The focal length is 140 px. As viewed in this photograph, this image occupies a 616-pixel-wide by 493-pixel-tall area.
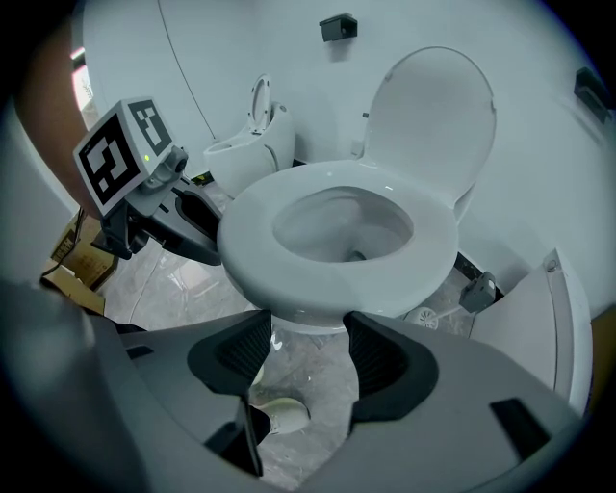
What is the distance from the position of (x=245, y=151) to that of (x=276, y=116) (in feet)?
0.986

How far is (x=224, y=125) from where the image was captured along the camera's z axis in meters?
1.124

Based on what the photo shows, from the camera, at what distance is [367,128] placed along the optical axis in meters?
0.372

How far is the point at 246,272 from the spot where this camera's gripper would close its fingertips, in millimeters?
51

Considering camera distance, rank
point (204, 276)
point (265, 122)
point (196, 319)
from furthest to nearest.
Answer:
point (265, 122)
point (204, 276)
point (196, 319)

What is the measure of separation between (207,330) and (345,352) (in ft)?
1.799

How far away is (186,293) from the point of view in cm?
59.4

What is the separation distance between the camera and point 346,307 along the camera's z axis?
96 mm

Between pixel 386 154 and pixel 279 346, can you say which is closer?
pixel 386 154

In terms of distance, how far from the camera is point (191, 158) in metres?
1.132

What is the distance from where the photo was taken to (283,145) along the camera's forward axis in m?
0.874

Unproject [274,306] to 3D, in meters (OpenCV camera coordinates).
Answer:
(-0.025, 0.046, 0.098)

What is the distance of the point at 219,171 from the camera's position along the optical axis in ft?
2.646

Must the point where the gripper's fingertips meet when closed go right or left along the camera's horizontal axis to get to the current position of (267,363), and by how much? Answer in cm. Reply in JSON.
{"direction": "left", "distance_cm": 14.3}

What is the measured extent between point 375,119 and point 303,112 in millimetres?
864

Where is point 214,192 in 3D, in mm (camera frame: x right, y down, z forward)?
(-872, -462, 1172)

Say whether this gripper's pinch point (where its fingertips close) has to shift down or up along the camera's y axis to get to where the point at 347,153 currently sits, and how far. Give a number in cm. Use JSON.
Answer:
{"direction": "up", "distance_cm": 62.8}

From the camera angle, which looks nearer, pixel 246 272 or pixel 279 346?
pixel 246 272

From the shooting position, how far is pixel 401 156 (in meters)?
0.345

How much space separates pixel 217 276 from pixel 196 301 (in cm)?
15.7

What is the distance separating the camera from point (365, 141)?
397mm

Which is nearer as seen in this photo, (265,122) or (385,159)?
(385,159)

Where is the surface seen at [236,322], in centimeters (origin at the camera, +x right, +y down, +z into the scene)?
(-3.9, 4.2, 6.8)

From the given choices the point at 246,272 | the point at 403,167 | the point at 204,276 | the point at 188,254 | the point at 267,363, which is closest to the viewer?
the point at 246,272

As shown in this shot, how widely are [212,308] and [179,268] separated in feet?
1.255

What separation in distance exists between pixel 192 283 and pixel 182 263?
0.189 m

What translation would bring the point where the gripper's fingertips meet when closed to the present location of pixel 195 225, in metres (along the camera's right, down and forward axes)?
(-0.115, -0.071, 0.028)
